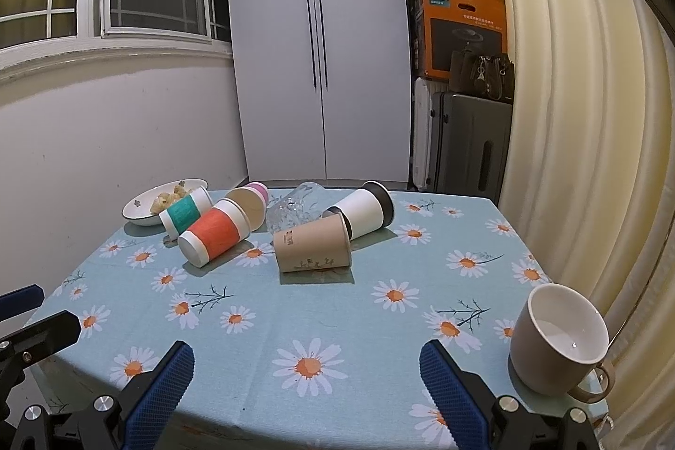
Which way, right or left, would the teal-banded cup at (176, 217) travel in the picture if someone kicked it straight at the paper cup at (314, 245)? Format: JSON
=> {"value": "right"}
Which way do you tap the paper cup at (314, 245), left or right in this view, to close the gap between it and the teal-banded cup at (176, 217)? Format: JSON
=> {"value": "left"}
